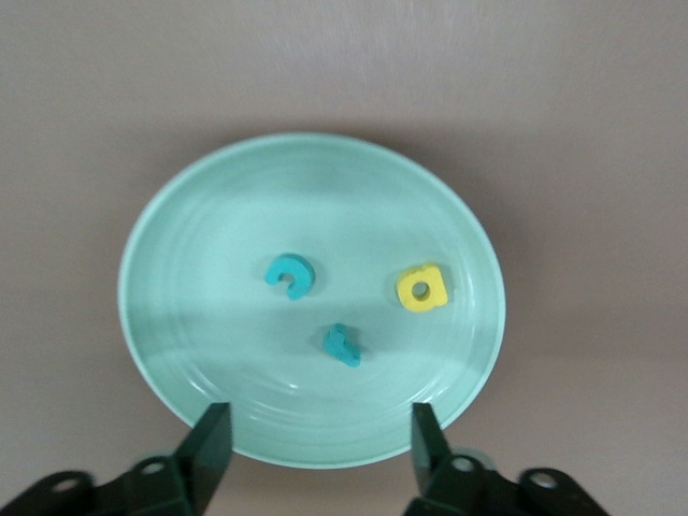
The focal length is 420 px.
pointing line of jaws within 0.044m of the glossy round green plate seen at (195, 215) no
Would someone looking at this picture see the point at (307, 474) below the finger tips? yes
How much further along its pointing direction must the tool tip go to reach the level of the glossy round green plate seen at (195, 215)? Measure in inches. 2.0
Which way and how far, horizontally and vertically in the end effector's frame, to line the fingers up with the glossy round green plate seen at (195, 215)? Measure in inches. left: 2.6, then up: 3.2
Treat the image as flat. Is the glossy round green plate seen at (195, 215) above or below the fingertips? above
